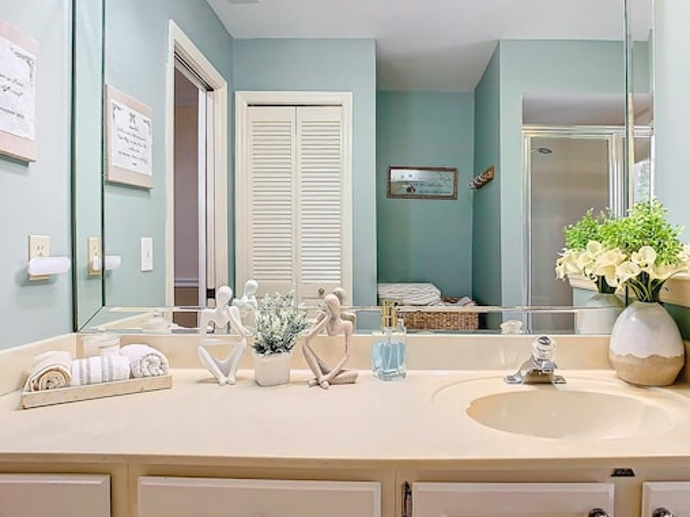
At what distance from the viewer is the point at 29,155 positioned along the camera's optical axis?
1.23 meters

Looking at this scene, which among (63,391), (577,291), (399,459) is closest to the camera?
(399,459)

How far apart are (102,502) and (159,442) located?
5.2 inches

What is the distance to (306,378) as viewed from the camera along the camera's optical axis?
133 cm

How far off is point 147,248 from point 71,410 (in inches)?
22.0

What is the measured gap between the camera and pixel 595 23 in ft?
4.63

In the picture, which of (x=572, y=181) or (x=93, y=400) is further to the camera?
(x=572, y=181)

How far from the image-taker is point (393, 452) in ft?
2.77

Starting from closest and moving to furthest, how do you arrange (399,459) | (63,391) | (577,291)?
(399,459) → (63,391) → (577,291)

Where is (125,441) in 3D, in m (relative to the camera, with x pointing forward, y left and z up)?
(0.90, 0.40, -0.33)

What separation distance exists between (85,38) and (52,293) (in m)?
0.75

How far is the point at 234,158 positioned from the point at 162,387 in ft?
2.30

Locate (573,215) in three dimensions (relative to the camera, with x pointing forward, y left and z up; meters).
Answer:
(1.44, -0.69, 0.13)

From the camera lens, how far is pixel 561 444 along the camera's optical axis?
0.87 m

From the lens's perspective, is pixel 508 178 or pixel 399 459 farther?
pixel 508 178

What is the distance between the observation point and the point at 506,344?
1.40 meters

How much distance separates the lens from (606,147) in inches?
56.2

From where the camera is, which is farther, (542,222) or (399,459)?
(542,222)

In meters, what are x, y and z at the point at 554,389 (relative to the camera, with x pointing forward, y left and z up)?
(1.23, -0.54, -0.34)

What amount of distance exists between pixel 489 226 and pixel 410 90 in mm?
490

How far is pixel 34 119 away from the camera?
1254 millimetres

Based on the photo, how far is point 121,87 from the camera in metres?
1.49

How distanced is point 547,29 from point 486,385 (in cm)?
106
